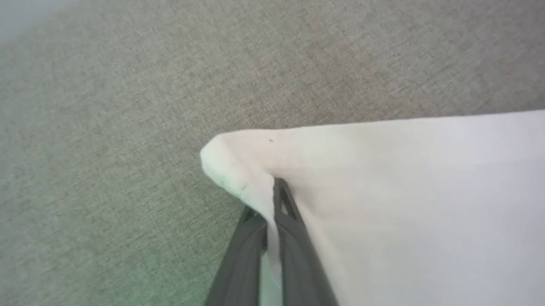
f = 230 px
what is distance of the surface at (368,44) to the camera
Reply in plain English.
12.1 centimeters or so.
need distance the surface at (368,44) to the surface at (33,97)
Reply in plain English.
Somewhere around 18.6 centimeters.
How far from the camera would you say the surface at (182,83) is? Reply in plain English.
Around 12.0 centimeters.
